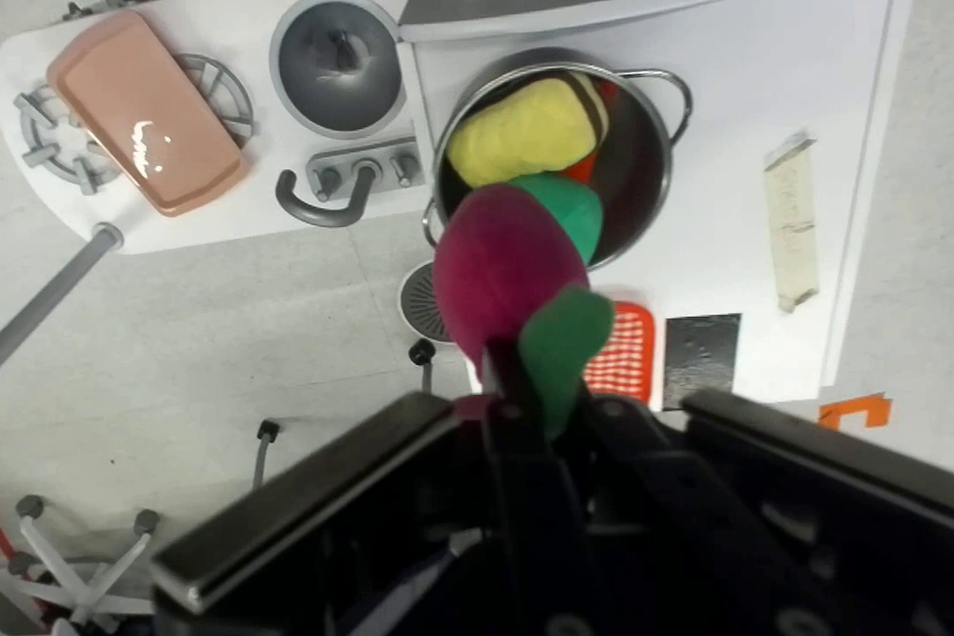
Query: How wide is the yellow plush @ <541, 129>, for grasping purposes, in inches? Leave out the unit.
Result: 1.6
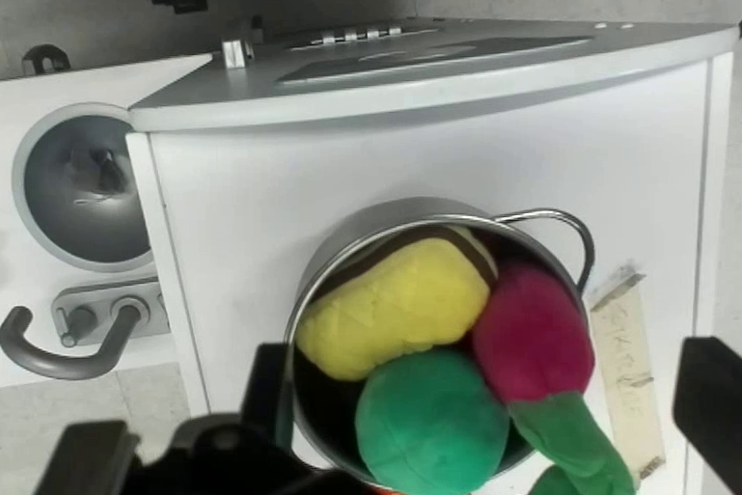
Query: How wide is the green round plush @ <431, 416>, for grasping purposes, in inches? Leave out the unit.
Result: 2.2
